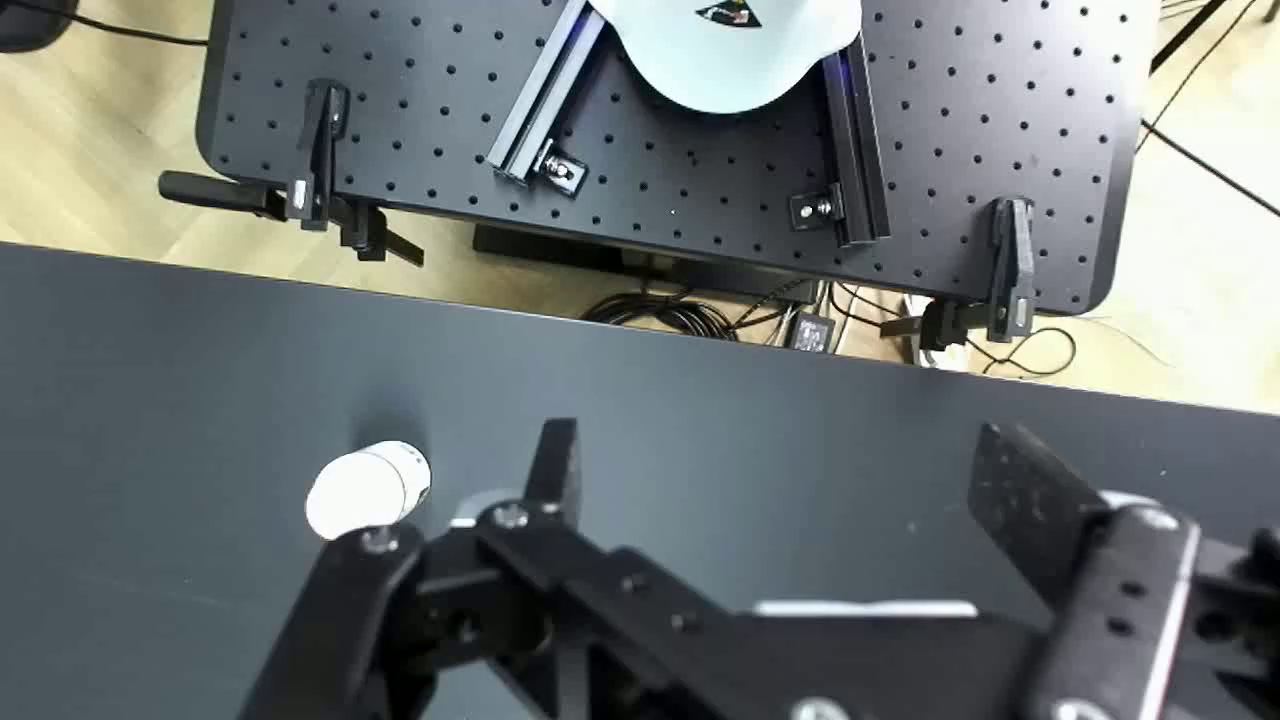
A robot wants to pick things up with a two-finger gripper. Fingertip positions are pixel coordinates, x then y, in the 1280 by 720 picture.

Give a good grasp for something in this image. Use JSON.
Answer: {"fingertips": [[359, 436], [370, 523]]}

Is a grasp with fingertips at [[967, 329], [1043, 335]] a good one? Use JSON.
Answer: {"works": false, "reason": "off_balance"}

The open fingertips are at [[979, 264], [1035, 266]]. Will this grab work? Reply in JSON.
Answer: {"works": true}

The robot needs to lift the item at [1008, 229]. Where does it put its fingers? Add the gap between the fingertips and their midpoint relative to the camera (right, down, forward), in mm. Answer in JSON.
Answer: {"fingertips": [[973, 277], [1040, 281]], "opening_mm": 50, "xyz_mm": [268, -62, 543]}

